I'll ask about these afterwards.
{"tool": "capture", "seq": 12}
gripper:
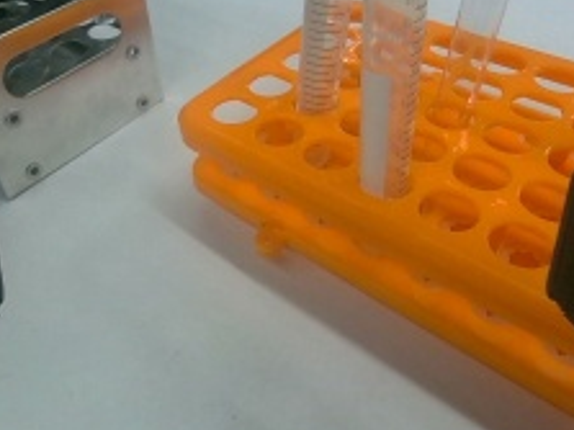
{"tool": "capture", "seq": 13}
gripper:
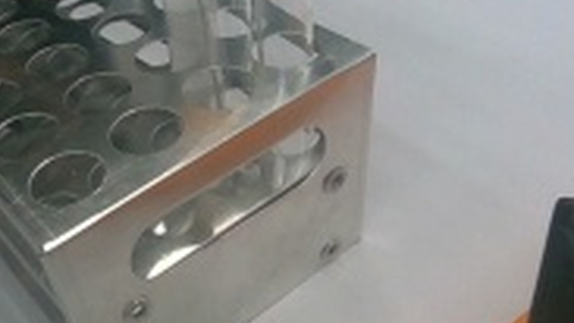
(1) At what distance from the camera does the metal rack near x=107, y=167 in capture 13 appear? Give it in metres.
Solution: 0.158 m.
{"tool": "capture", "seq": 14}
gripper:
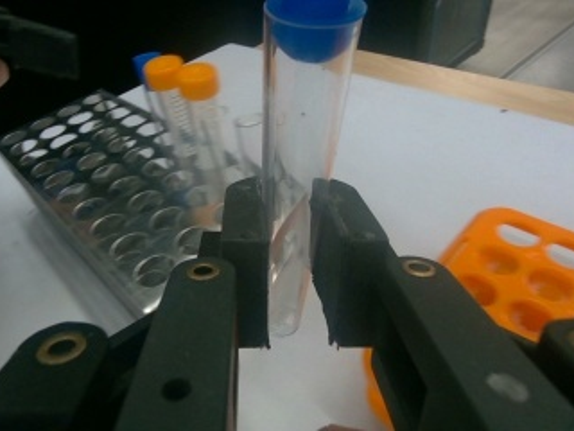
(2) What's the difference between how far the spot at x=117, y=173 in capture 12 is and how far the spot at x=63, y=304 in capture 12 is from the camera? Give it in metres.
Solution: It's 0.053 m deeper.
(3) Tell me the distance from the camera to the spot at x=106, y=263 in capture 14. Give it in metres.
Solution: Approximately 0.180 m.
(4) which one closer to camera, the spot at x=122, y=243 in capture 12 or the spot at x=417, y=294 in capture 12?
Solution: the spot at x=417, y=294 in capture 12
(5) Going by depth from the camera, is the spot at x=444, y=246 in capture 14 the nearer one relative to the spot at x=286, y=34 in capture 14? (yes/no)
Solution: no
